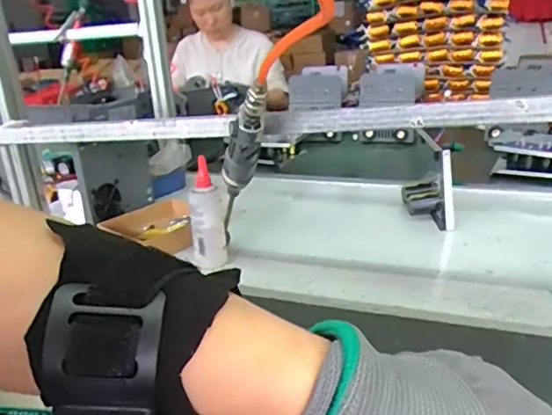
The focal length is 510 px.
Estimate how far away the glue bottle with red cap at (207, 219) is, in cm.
79.0
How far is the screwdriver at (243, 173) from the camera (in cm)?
61.4
